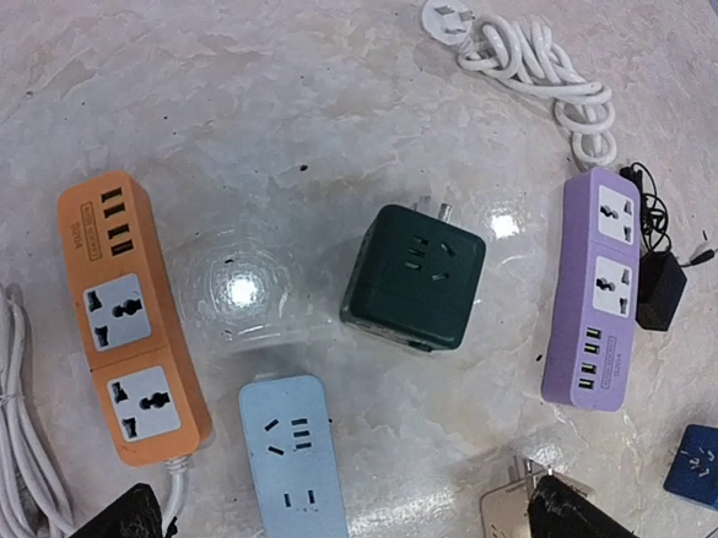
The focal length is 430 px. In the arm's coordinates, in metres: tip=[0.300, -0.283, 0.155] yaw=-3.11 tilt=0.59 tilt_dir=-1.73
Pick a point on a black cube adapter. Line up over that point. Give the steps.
Black cube adapter: pixel (663, 278)
Where the gripper would land: (312, 424)
Error right in the picture ≈ 0.245 m
Error up in the picture ≈ 0.075 m
Picture right, in the arm's axes = (cos(yaw), sin(yaw)) = (cos(-3.11), sin(-3.11)) = (-1.000, -0.032)
Picture up, in the arm's axes = (-sin(yaw), cos(yaw)) = (0.032, -1.000)
Move = error right * picture right + error up * picture up = 0.245 * (-1.000, -0.032) + 0.075 * (0.032, -1.000) = (-0.243, -0.083) m
Target = tip + move = (0.300, -0.283) + (-0.243, -0.083) = (0.057, -0.366) m
Length of the move = sqrt((-0.243)^2 + (-0.083)^2) = 0.257 m
Lined up before moving (within 0.02 m)? 0.257 >= 0.02, so no
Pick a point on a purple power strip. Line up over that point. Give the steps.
Purple power strip: pixel (589, 352)
Where the gripper would land: (312, 424)
Error right in the picture ≈ 0.167 m
Error up in the picture ≈ 0.030 m
Picture right, in the arm's axes = (cos(yaw), sin(yaw)) = (cos(-3.11), sin(-3.11)) = (-1.000, -0.032)
Picture up, in the arm's axes = (-sin(yaw), cos(yaw)) = (0.032, -1.000)
Move = error right * picture right + error up * picture up = 0.167 * (-1.000, -0.032) + 0.030 * (0.032, -1.000) = (-0.166, -0.035) m
Target = tip + move = (0.300, -0.283) + (-0.166, -0.035) = (0.134, -0.318) m
Length of the move = sqrt((-0.166)^2 + (-0.035)^2) = 0.170 m
Lined up before moving (within 0.02 m)? 0.170 >= 0.02, so no
